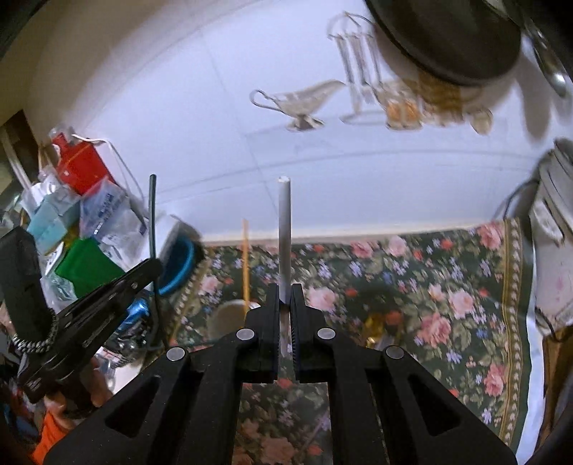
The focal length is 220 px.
I want to know how far the spot at pixel [419, 306] is from the camera. [cm] Format: JSON
Answer:
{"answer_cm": 30.6}
Estimate how far from the lens the spot at pixel [326, 170] is. [cm] Format: JSON
Answer:
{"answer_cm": 34.3}
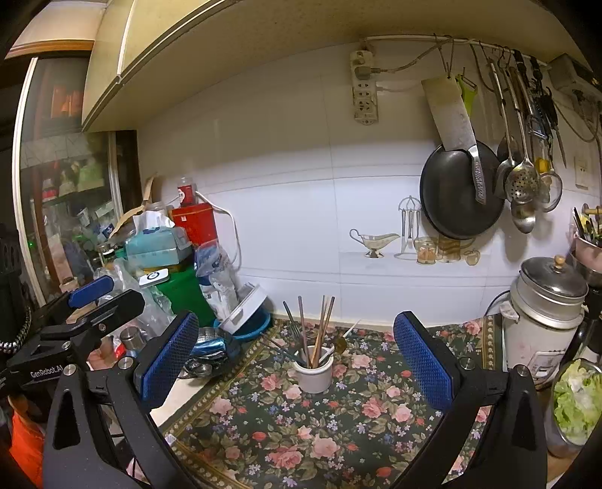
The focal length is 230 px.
I want to know how far the spot at pixel [386, 117] is from the camera. [cm] Format: JSON
Answer:
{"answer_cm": 47.1}
Estimate how far from the lens the spot at pixel [267, 151] is. [cm] Format: JSON
Answer:
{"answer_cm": 62.2}
